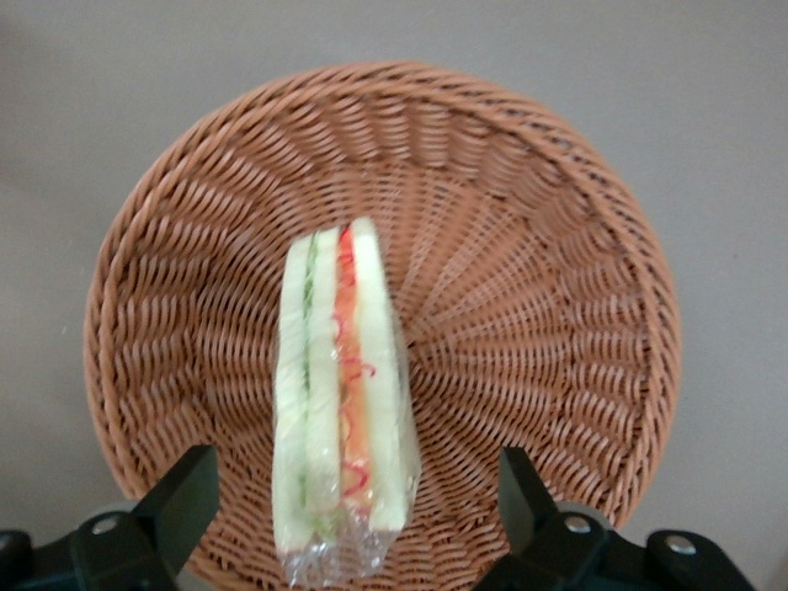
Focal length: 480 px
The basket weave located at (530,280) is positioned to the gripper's right.
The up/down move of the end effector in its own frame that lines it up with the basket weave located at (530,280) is 4.7cm up.
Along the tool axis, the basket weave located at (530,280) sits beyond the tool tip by 11.2cm.
